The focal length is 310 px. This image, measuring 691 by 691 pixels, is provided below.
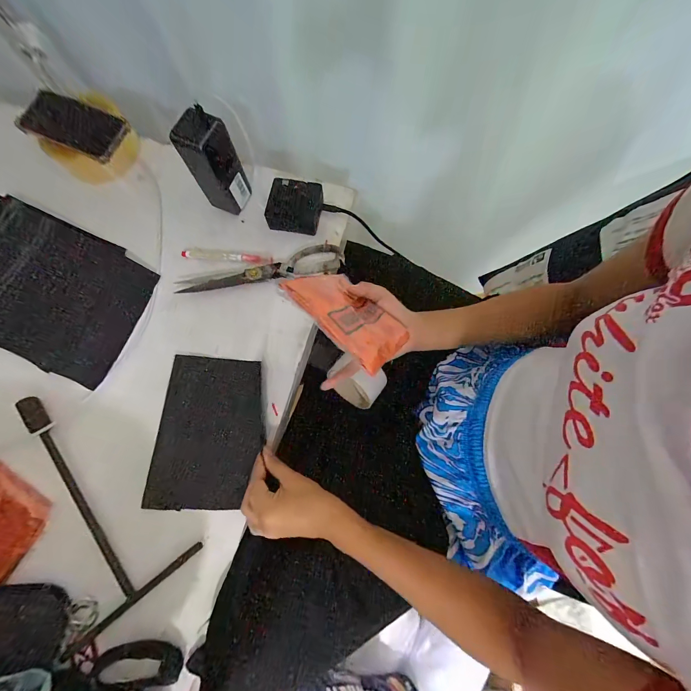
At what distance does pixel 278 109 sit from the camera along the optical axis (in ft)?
2.366

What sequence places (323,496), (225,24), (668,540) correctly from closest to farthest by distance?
1. (668,540)
2. (323,496)
3. (225,24)

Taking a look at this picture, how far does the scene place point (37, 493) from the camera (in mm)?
390

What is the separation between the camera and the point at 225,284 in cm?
45.4

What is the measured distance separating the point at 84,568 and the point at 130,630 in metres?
0.092

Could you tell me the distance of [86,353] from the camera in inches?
17.15

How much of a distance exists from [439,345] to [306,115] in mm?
647

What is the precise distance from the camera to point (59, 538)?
0.377 m

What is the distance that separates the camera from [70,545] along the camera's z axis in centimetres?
37.6

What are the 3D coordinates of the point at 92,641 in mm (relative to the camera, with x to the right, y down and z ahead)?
(-285, 334, 348)

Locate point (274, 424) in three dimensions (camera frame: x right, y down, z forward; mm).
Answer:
(-94, 105, 409)

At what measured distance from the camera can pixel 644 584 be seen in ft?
0.537

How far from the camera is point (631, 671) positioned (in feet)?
0.754

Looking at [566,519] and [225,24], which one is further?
[225,24]

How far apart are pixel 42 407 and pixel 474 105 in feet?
2.622

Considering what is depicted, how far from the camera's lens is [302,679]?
628 millimetres

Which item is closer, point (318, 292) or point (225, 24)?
point (318, 292)

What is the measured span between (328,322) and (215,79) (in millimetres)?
774

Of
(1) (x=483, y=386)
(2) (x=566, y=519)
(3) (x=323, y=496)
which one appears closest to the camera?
(2) (x=566, y=519)

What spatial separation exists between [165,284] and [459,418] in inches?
17.83

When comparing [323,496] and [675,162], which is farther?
[675,162]

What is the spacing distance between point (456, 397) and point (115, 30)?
102.8 centimetres

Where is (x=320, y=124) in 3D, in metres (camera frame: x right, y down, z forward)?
(-0.060, -0.520, 0.726)
